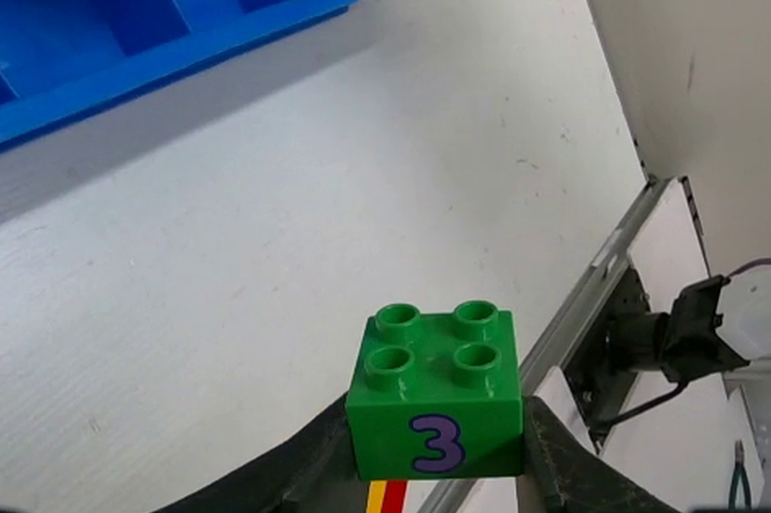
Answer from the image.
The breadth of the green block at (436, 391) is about 3.2 centimetres.
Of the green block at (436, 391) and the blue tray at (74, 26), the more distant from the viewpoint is the blue tray.
